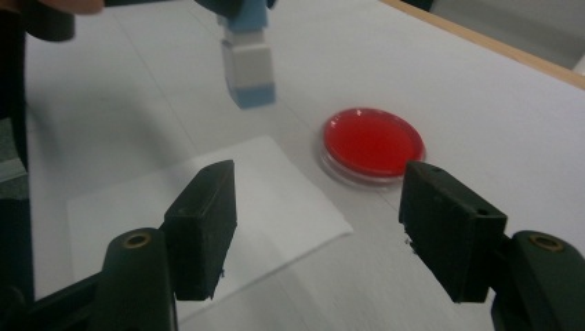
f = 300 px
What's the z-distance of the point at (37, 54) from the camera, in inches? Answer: About 12.4 in
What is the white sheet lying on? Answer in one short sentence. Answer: The white sheet is lying on the table.
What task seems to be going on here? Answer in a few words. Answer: stamping a sheet of paper
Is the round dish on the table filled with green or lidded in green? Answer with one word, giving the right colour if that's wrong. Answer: Red
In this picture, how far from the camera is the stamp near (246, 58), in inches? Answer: About 4.3 in
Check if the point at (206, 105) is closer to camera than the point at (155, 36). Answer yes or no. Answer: Yes
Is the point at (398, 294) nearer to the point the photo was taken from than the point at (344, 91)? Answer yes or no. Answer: Yes
